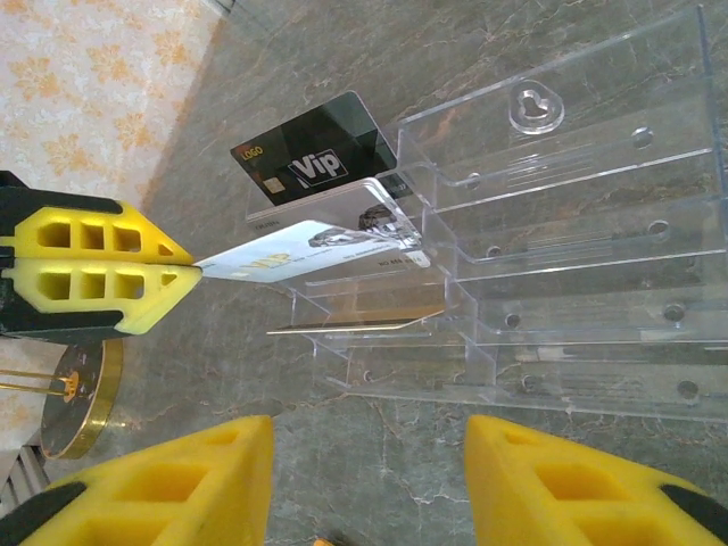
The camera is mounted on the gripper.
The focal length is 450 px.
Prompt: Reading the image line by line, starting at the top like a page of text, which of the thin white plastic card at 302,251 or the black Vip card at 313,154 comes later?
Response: the thin white plastic card

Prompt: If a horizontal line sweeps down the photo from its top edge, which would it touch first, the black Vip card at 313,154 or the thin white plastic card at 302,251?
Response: the black Vip card

